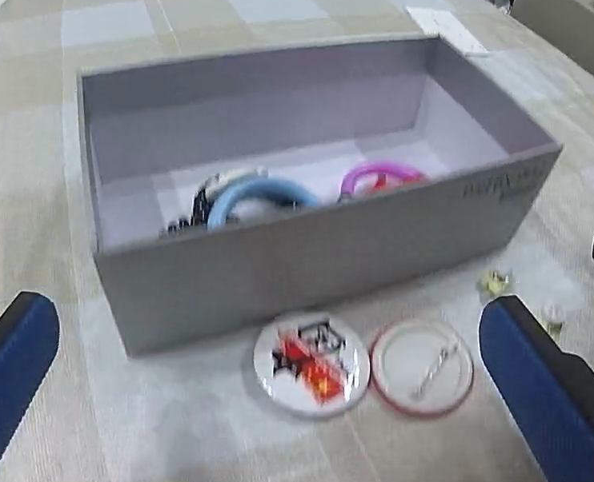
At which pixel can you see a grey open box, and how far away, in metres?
(331, 258), 0.169 metres

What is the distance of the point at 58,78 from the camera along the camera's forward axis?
28.1 centimetres

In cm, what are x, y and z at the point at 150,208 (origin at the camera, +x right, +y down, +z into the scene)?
(-6.7, -1.4, 21.9)

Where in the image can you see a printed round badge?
[311,364]

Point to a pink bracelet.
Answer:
(383, 172)

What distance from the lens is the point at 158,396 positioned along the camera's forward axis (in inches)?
6.49

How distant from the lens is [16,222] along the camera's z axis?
0.204 meters

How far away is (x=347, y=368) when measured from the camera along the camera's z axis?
0.176 meters

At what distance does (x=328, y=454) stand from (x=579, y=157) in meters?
0.254

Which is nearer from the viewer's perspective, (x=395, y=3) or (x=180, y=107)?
(x=180, y=107)

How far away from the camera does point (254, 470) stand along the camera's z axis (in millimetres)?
152

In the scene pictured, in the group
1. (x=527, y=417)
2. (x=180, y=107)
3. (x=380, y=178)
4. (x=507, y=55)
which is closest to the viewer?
(x=527, y=417)

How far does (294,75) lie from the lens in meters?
0.221

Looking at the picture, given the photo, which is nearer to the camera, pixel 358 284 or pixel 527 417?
pixel 527 417

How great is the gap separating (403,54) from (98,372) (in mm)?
204

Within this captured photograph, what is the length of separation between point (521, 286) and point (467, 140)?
3.10 inches

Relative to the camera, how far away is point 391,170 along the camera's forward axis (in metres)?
0.235

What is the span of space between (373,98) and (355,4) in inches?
7.92

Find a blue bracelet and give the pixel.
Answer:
(258, 189)

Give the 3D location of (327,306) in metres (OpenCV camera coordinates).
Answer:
(0.012, 0.026, 0.197)

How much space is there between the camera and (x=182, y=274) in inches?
5.70
